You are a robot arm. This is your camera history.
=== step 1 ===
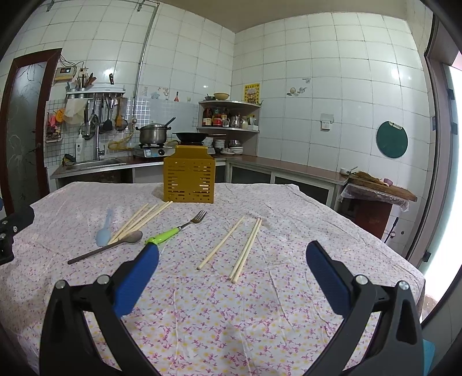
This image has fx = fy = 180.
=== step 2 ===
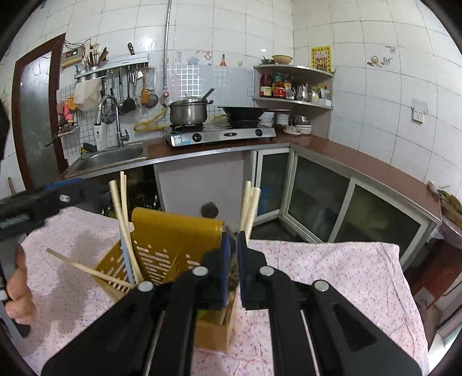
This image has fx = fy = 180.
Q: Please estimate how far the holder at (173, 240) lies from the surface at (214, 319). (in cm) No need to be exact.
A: 10 centimetres
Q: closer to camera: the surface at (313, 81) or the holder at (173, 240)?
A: The holder at (173, 240)
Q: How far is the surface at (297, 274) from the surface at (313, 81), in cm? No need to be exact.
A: 172 centimetres
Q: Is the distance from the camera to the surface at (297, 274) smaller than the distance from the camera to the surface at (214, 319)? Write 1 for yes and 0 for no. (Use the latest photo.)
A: 0
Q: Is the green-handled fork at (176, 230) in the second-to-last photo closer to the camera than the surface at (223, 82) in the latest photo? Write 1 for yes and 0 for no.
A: 1
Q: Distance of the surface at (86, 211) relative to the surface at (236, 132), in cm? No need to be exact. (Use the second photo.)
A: 91 centimetres
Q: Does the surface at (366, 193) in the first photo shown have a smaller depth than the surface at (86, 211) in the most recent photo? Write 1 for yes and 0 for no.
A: 0
